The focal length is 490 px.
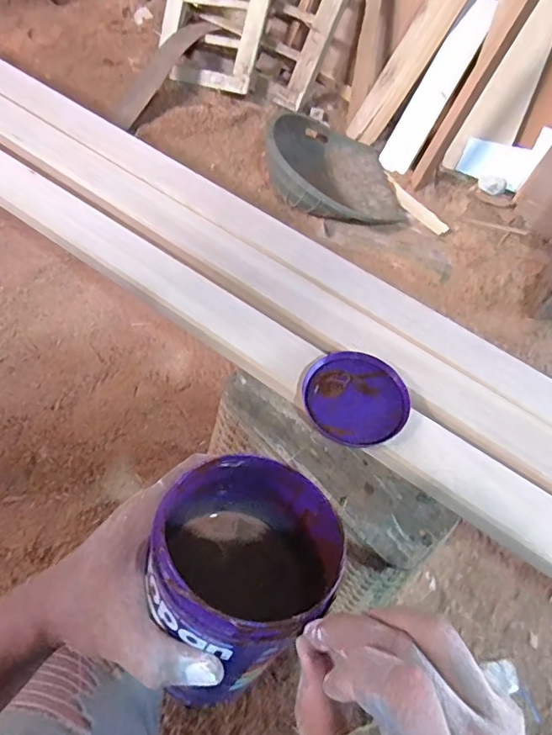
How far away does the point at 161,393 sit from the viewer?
3.463ft

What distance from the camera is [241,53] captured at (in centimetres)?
162.4

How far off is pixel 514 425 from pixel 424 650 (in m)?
0.352

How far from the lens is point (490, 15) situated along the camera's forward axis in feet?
4.503

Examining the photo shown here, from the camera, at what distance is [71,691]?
0.503 meters

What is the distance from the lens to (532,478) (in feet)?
1.602

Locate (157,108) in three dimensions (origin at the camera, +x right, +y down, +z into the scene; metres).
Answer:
(-0.398, -0.874, 1.643)

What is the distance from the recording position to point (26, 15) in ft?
6.332

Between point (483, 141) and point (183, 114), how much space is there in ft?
3.179

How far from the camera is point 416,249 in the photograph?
1348mm

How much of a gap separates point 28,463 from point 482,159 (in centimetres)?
150.0

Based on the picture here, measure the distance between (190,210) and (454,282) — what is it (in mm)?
858

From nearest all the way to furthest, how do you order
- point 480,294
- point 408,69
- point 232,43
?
point 480,294
point 408,69
point 232,43

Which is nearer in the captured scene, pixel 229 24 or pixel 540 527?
pixel 540 527

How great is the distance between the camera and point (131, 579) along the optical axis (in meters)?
0.292

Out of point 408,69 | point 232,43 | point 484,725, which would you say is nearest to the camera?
point 484,725

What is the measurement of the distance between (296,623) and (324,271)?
0.450m

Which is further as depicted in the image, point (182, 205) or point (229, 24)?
point (229, 24)

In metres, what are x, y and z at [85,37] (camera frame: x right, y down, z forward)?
(-0.731, -1.266, 1.870)

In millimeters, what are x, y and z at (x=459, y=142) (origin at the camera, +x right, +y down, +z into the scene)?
(566, -696, 1509)

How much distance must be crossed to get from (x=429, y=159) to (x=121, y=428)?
115.6 centimetres

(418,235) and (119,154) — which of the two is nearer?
(119,154)

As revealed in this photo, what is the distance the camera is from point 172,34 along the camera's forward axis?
179.1cm
